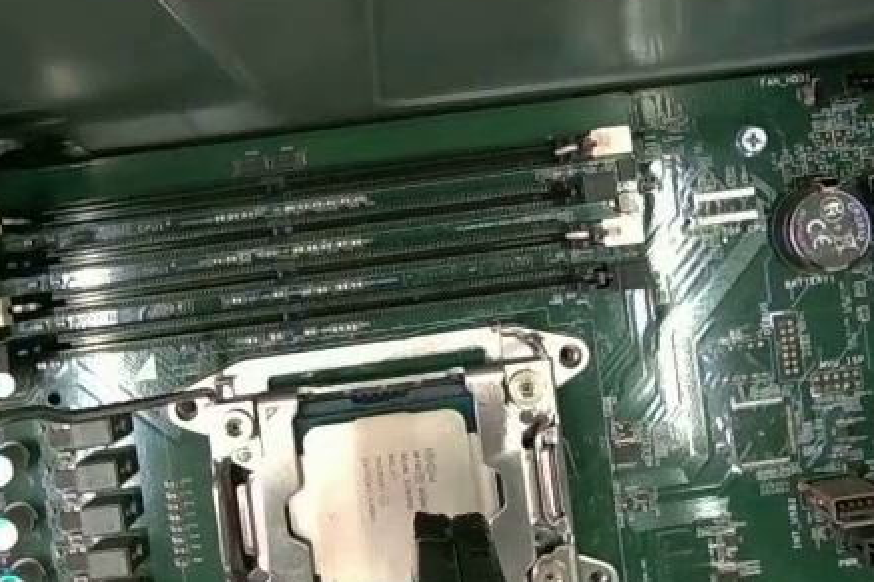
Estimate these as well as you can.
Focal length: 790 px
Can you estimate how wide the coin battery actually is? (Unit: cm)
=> 2.4 cm
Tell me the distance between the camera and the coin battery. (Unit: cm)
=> 19.0 cm
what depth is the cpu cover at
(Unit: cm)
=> 18.7 cm
